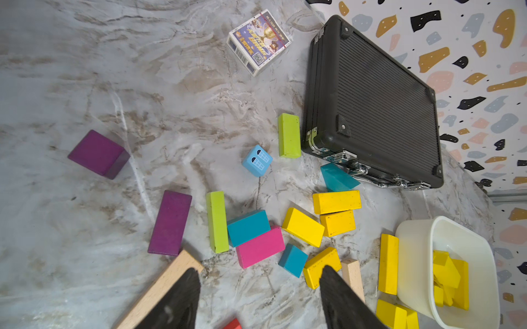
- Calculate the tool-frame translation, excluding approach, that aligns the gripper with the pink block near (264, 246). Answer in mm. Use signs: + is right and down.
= 5, 94
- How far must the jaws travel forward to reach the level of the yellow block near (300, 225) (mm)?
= 135
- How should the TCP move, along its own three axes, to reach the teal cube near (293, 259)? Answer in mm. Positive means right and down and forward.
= 44, 120, 106
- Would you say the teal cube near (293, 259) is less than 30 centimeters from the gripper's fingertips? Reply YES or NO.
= YES.
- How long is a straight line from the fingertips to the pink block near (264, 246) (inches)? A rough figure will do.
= 5
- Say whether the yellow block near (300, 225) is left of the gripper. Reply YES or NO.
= NO.
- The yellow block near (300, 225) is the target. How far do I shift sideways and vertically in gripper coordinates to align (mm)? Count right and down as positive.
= 56, 92
